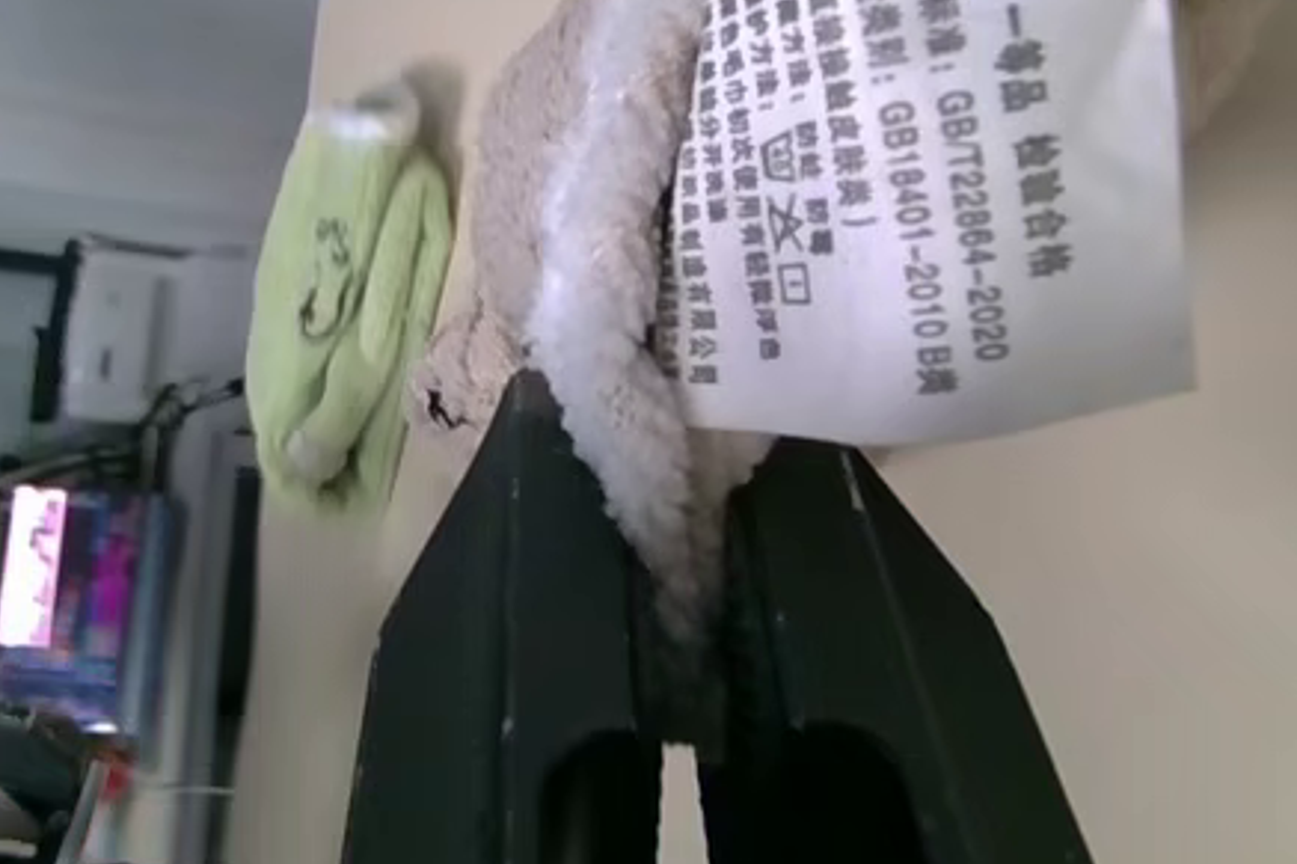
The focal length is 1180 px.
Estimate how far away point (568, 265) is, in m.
0.070
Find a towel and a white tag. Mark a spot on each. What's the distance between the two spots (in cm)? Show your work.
Towel: pixel (354, 256), depth ≈ 44.1 cm
White tag: pixel (930, 212), depth ≈ 6.0 cm
Difference across the image ≈ 8.9 cm
Depth difference = 44.1 - 6.0 = 38.1 cm
Distance = √(difference across the image² + depth difference²) = √(8.9² + 38.1²) = 39.1 cm
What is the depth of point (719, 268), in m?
0.066
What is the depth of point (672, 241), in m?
0.069
